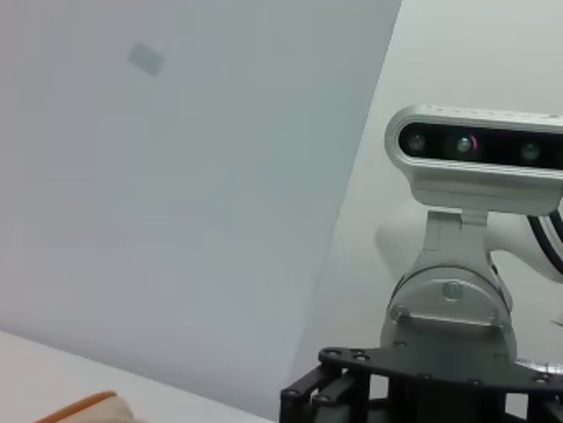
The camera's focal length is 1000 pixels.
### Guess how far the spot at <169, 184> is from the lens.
34.9 inches

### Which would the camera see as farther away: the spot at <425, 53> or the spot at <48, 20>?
the spot at <425, 53>

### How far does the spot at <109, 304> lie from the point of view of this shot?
35.2 inches

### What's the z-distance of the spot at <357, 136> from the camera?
34.2 inches

